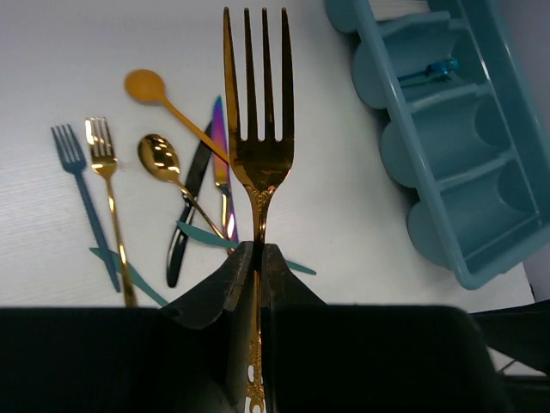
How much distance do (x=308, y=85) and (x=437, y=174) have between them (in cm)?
25.3

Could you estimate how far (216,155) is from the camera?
0.405 m

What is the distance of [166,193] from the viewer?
0.378 metres

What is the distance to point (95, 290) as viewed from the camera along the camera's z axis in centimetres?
33.5

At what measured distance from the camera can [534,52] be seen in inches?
22.49

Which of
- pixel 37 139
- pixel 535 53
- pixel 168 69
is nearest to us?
pixel 37 139

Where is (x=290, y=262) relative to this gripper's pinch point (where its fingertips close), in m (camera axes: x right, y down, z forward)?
(0.030, 0.047, 0.275)

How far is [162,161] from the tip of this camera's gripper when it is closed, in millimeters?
251

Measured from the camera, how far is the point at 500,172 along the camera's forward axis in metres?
0.588

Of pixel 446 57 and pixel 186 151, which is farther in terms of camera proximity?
pixel 446 57

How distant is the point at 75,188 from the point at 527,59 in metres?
0.733

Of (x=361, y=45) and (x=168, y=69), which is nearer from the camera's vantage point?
(x=168, y=69)

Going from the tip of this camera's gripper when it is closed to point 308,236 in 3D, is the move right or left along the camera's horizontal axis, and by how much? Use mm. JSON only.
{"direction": "right", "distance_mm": 53}

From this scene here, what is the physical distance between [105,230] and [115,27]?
0.767ft

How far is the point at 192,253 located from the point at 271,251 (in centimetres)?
27.0

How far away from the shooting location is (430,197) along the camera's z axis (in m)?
0.418

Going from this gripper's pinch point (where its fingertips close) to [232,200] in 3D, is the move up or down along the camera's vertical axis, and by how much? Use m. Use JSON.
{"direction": "up", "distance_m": 0.031}

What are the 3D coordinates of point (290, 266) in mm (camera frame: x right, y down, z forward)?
(23, 66, 412)

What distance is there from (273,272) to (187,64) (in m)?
0.380

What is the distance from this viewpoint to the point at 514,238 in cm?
50.0

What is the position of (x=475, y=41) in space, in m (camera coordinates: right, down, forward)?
(0.348, -0.290, 0.566)

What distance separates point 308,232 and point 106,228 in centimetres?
23.9

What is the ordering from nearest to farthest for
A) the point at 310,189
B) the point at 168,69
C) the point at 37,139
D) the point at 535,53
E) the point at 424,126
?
the point at 37,139
the point at 168,69
the point at 310,189
the point at 424,126
the point at 535,53

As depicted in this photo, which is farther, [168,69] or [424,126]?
[424,126]

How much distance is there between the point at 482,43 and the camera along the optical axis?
1.836 feet

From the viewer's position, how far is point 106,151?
357mm

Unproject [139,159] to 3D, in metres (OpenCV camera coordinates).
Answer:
(-0.142, -0.056, 0.361)
